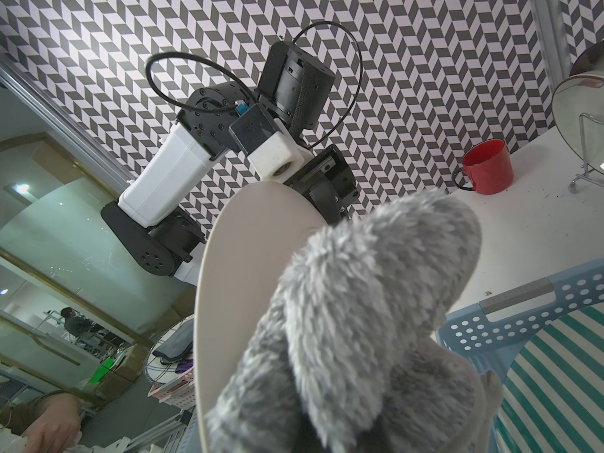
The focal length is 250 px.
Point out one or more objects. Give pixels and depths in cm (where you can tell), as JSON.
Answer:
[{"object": "red mug", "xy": [489, 166], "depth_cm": 50.4}, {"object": "grey cloth", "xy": [370, 313]}]

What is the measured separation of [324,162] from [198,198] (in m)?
0.590

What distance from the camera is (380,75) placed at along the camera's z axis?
0.588 m

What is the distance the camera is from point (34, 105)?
693mm

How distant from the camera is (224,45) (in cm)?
58.6

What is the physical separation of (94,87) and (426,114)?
0.830 metres

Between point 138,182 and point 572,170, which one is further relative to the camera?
point 572,170

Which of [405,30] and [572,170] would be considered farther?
[405,30]

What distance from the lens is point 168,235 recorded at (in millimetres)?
403

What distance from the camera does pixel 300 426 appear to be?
2.47 inches

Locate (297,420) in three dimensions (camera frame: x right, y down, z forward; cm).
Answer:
(-0.1, 4.6, 6.3)

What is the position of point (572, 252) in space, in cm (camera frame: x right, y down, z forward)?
(38.8, 3.4, 33.5)

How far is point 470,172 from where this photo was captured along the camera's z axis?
0.542m

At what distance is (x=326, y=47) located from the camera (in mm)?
579

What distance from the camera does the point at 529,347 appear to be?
291 millimetres

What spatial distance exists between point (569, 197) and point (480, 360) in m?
0.308

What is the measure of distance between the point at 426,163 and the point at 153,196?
636 millimetres

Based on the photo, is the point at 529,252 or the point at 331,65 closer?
the point at 529,252
